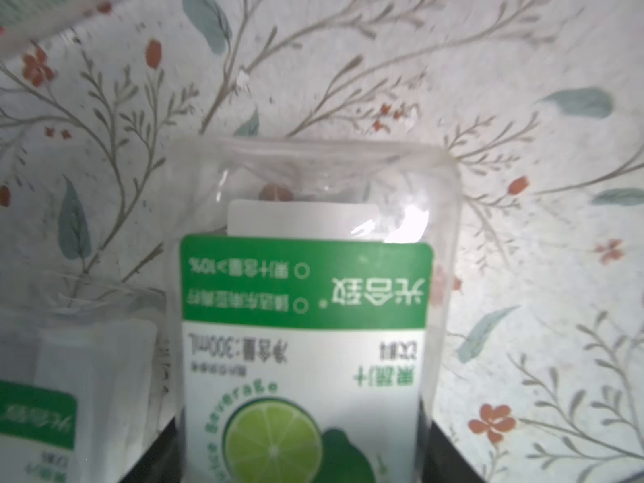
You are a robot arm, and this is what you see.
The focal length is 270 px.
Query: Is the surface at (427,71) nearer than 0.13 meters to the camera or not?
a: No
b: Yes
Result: b
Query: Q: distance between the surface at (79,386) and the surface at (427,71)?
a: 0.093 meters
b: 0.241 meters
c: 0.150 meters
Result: c
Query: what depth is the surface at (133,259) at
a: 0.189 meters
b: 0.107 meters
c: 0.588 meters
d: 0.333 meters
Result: b
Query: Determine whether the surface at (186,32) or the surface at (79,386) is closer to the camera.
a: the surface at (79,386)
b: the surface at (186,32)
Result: a
